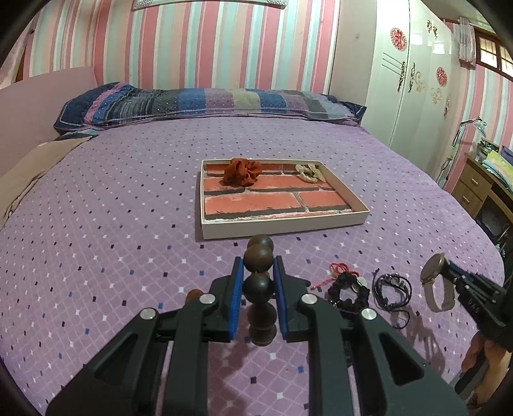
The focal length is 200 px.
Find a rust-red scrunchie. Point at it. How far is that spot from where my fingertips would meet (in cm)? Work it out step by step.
Where the fingertips would meet: pixel (256, 261), depth: about 13.1 cm
Rust-red scrunchie: pixel (242, 172), depth: about 42.3 cm
Forward = object depth - fingertip depth = 42.3 - 13.1 = 29.2 cm
Right of the fingertips: about -3.2 cm
Down from the fingertips: about -11.7 cm
Total distance = sqrt(forward^2 + right^2 + down^2) = sqrt(29.2^2 + (-3.2)^2 + (-11.7)^2) = 31.6 cm
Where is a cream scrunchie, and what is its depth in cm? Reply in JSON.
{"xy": [309, 172], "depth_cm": 51.2}
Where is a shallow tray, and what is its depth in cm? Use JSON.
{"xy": [282, 224], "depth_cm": 32.0}
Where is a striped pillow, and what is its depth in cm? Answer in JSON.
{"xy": [205, 104], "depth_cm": 98.4}
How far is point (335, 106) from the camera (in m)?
1.276
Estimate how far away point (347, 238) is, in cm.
33.7
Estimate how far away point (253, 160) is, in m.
0.492
